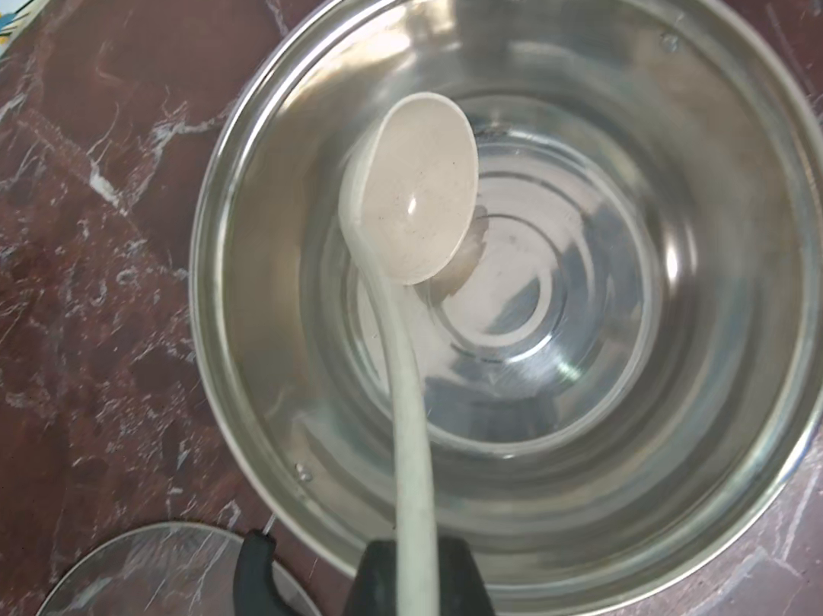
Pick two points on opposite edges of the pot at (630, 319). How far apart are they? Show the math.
True span ≈ 25.9 cm
Edges: (209, 401), (819, 129)
Span in pixels = √((819 − 209)² + (401 − 129)²) = 668 px
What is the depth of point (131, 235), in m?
0.38
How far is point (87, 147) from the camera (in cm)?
39.5
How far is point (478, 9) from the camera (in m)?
0.25
